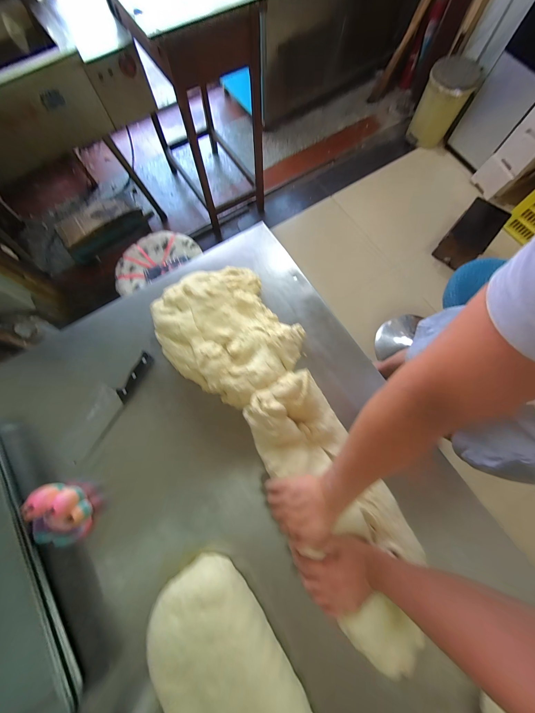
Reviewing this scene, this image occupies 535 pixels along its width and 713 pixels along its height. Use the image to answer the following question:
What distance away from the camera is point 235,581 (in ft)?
1.59

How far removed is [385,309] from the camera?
63.67 inches

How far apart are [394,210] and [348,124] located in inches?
31.04

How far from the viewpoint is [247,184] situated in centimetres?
173.8

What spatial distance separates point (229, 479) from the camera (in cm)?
62.0

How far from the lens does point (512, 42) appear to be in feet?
3.91

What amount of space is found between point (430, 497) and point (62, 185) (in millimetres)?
2514

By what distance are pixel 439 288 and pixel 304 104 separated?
5.440ft

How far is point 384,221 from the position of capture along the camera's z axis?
165.1 centimetres

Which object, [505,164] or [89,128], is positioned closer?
[89,128]

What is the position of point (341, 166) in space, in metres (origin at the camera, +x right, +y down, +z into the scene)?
(0.522, -1.330, 1.732)

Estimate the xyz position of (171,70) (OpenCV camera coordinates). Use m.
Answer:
(-0.349, -1.037, 0.896)

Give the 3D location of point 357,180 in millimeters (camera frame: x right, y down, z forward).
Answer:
(618, -1208, 1698)

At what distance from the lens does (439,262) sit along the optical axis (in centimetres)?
151.7

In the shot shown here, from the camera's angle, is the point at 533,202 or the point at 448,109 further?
the point at 448,109

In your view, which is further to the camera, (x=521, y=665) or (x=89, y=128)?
(x=89, y=128)

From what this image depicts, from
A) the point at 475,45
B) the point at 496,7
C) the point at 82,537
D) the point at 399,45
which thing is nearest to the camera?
the point at 82,537

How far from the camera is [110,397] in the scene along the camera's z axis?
23.82 inches

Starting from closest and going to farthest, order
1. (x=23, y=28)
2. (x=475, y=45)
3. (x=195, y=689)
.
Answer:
(x=195, y=689), (x=23, y=28), (x=475, y=45)

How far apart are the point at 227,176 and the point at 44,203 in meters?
1.24

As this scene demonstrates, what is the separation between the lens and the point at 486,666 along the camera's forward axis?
0.24 metres

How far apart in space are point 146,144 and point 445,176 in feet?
6.82

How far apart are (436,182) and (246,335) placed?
1.96m
